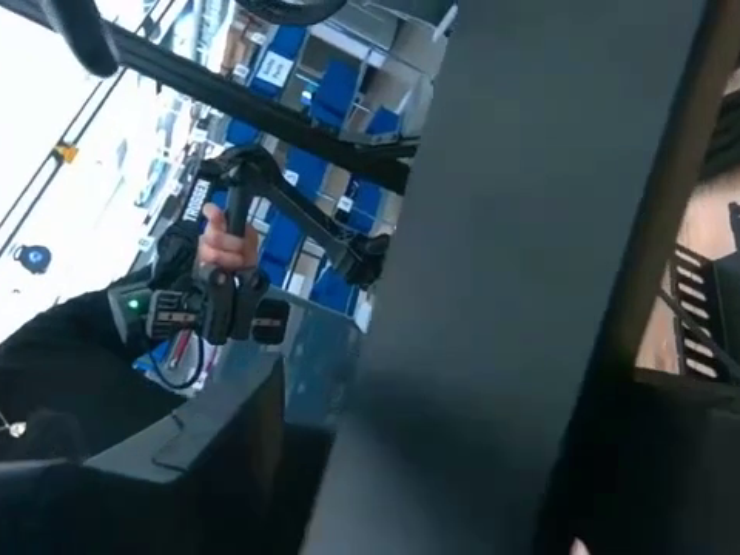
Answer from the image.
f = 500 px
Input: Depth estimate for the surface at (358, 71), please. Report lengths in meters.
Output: Roughly 3.656 m.
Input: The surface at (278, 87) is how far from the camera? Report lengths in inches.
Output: Looks like 139.1 in.
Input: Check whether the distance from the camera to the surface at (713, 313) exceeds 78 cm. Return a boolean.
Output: False
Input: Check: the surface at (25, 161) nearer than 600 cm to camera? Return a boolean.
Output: True
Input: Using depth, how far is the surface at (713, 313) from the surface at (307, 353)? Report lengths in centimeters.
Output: About 188.9 cm, straight-line.
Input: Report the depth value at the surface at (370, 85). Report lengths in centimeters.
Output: About 370.8 cm.
